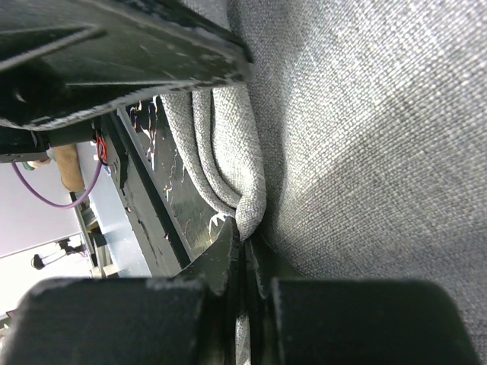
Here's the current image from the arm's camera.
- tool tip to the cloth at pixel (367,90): 9.1 cm
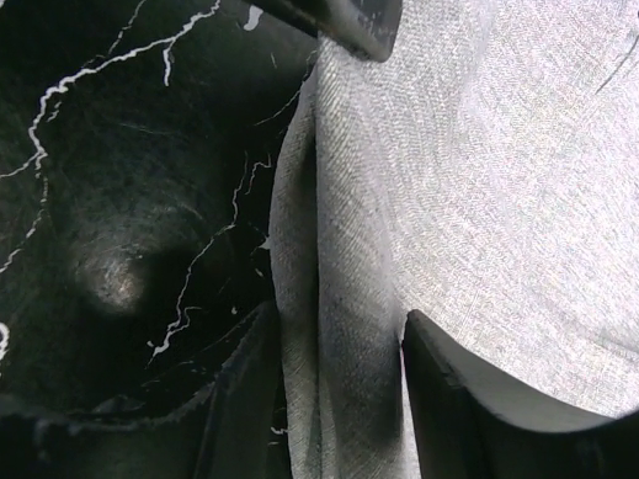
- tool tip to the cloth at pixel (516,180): 11.2 cm
